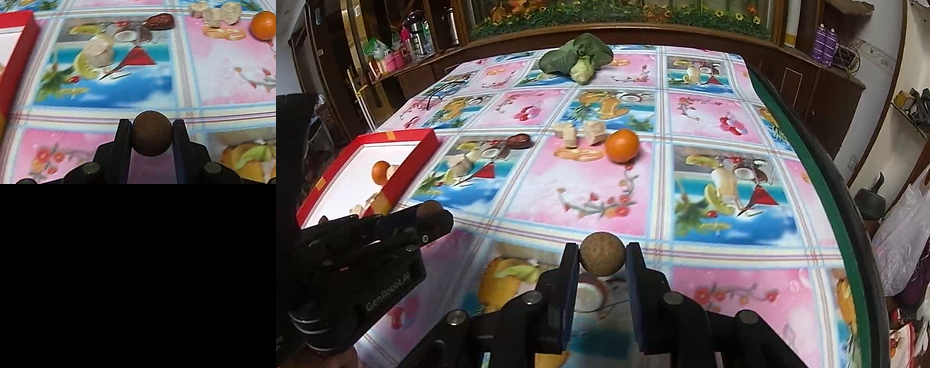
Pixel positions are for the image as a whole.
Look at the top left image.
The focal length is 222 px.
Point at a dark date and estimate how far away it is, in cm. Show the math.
Location: (160, 21)
Opposite edges: (143, 24), (173, 20)
Size in the image = √((173 - 143)² + (24 - 20)²) = 30 px
True size ≈ 3.3 cm
Distance from the camera = focal length · true size / size in the image = 222 · 3.3 / 30 = 24.4 cm
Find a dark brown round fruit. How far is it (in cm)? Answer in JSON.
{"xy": [151, 137], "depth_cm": 10.8}
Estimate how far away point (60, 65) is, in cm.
20.5
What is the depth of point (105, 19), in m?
0.254
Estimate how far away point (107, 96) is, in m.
0.181
